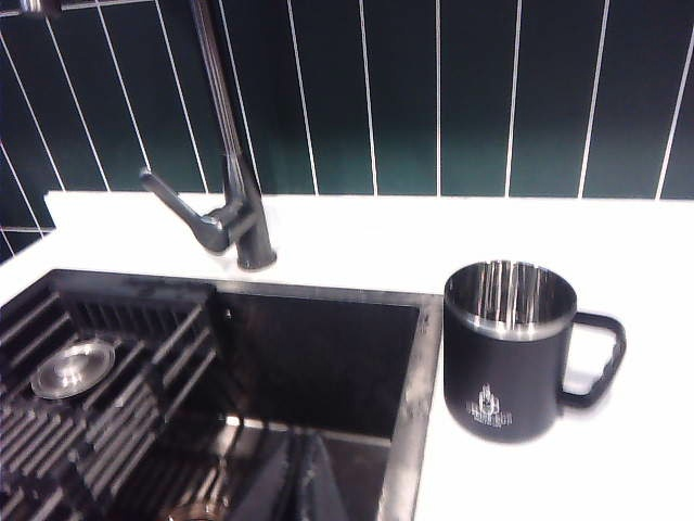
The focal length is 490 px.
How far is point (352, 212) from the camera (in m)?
0.617
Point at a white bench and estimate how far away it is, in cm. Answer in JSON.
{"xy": [607, 456], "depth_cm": 33.8}
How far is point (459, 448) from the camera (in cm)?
35.5
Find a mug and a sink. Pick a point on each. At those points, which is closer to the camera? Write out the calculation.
Mug: at (510, 347), depth ≈ 30.1 cm
Sink: at (315, 358), depth ≈ 55.6 cm
Depths: 30.1 < 55.6
Answer: mug
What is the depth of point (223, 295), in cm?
54.3
